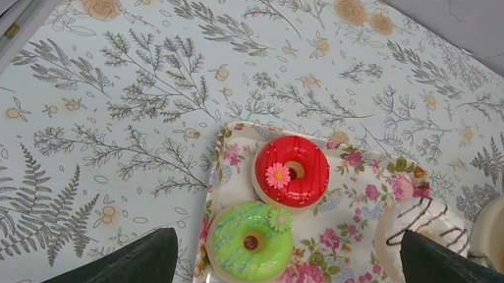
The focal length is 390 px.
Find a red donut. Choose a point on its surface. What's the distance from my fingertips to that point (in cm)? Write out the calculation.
Where the fingertips would meet: at (289, 239), depth: about 14.9 cm
Red donut: at (291, 169), depth: about 32.8 cm
Forward = object depth - fingertip depth = 32.8 - 14.9 = 17.9 cm
Right of the fingertips: about 0.0 cm
Down from the fingertips: about -3.8 cm
Total distance = sqrt(forward^2 + right^2 + down^2) = sqrt(17.9^2 + 0.0^2 + (-3.8)^2) = 18.3 cm
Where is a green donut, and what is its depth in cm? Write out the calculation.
Pixel: (249, 241)
Edge pixels: (206, 243), (292, 243)
Span in the image = 292 - 206 = 86 px
True span: about 6.6 cm
Distance = focal length * true span / span in the image = 390 * 6.6 / 86 = 29.9 cm
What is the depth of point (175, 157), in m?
0.327
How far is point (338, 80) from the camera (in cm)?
40.3
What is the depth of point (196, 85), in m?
0.350
